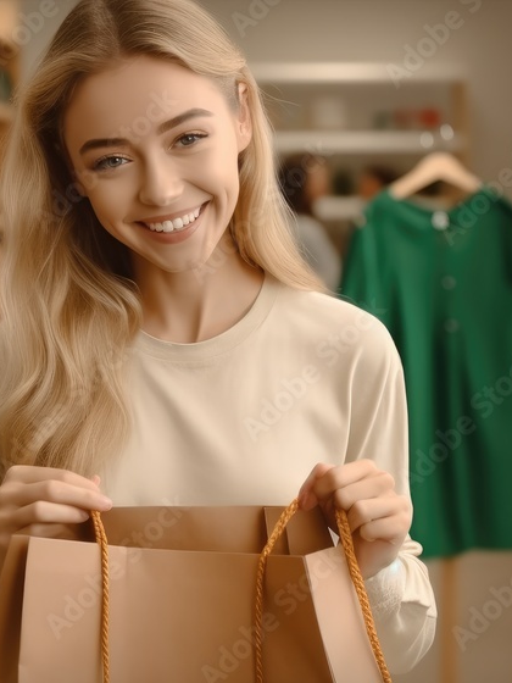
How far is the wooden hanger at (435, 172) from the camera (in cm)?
256.6
